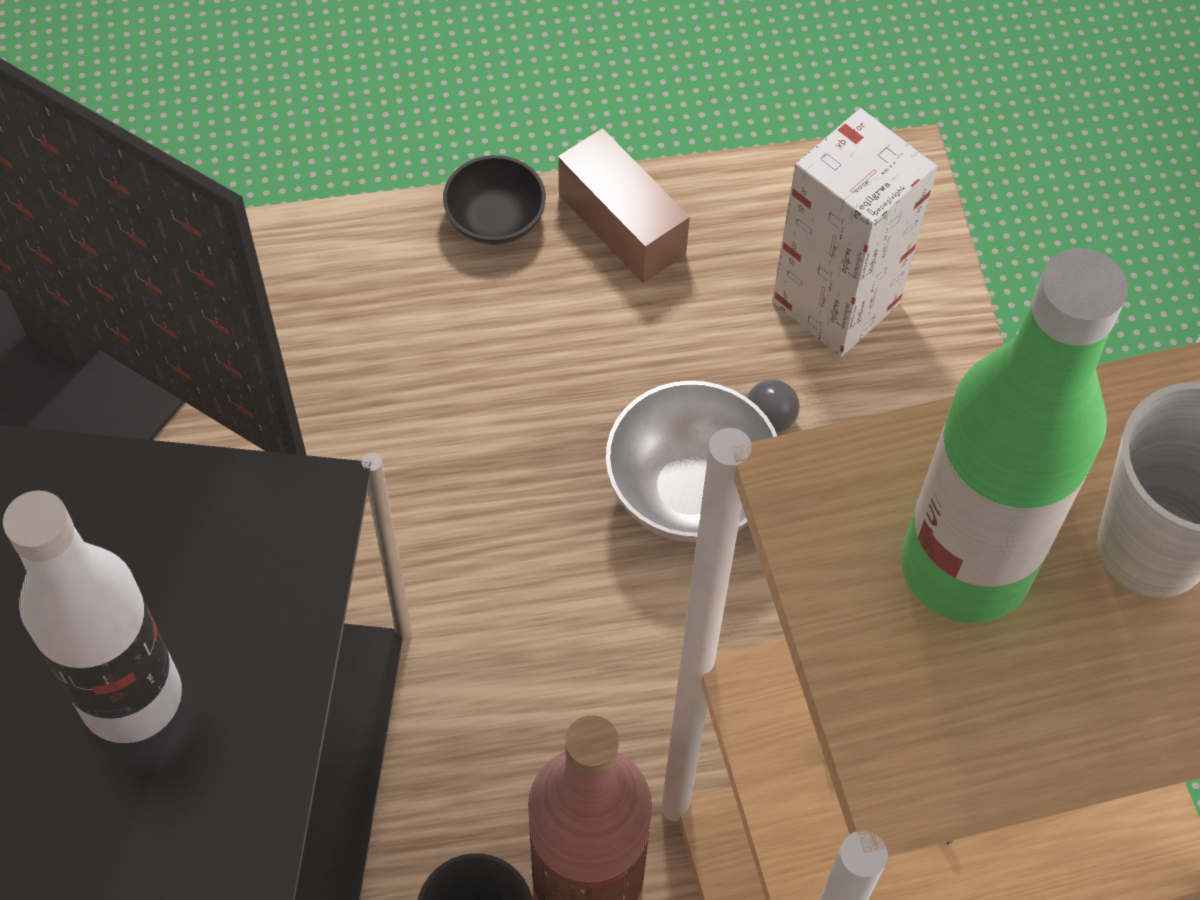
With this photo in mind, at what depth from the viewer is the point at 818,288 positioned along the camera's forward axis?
1.528m

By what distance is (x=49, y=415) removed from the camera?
5.011 ft

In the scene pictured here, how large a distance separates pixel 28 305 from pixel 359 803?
44.7 centimetres

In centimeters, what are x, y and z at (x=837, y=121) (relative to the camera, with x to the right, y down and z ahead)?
(30.7, -42.4, 253.4)

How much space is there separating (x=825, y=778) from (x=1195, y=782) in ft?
3.736

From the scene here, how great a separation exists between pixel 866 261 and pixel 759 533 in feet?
1.967

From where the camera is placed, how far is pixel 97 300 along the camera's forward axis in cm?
136.7

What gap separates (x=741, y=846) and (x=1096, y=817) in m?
0.323

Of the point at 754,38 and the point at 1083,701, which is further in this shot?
the point at 754,38

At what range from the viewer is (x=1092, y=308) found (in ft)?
2.244

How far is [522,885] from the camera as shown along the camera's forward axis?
4.151 feet

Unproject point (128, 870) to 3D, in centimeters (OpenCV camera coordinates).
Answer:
(-26.3, 23.4, 109.4)

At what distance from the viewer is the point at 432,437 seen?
153.4 centimetres

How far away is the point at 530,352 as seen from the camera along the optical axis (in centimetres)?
157.2

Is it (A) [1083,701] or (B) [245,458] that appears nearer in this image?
(A) [1083,701]

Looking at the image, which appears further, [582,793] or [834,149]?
[834,149]

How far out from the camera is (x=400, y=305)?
5.221 ft
